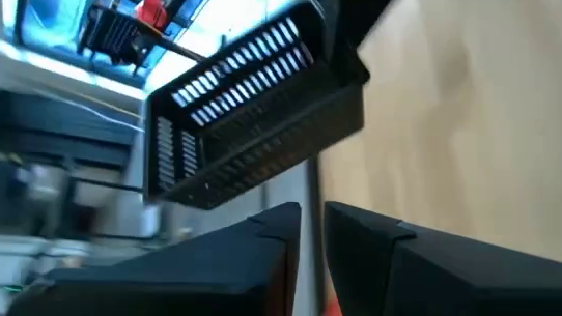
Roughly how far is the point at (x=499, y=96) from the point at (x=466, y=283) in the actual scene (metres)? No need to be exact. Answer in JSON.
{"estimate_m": 0.47}
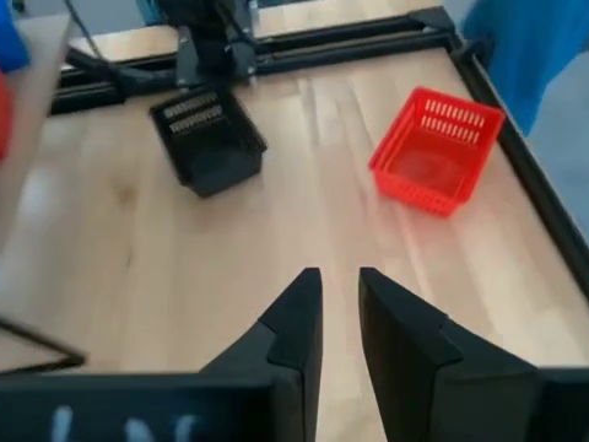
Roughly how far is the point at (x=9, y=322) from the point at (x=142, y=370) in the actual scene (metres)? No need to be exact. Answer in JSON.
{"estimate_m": 0.13}
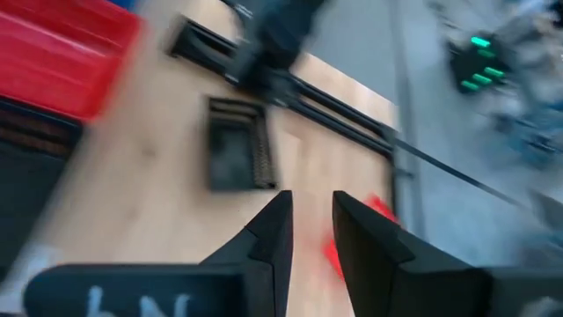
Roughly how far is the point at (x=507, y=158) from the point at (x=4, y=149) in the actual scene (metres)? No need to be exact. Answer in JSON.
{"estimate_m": 3.83}
